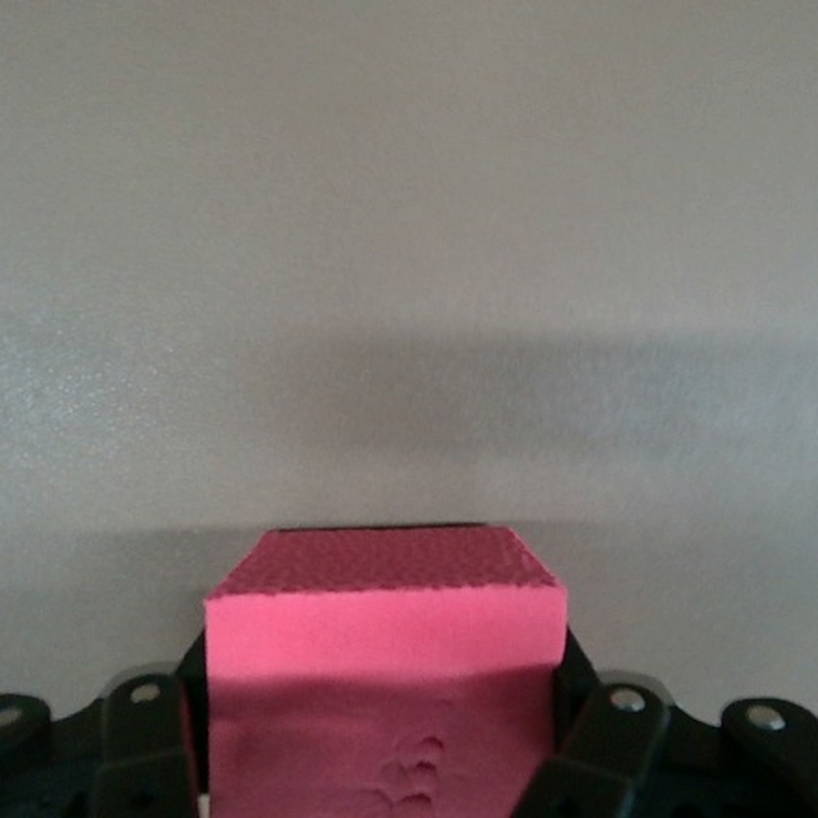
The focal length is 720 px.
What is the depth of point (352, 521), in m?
0.18
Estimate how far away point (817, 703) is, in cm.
20.1
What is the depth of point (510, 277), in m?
0.19
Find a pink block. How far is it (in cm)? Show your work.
Pixel: (383, 660)
Edge pixels: (209, 672), (551, 672)
Span in the image = 551 - 209 = 342 px
True span ≈ 6.0 cm
Depth = focal length × true span / span in the image = 720 × 6.0 / 342 = 12.6 cm
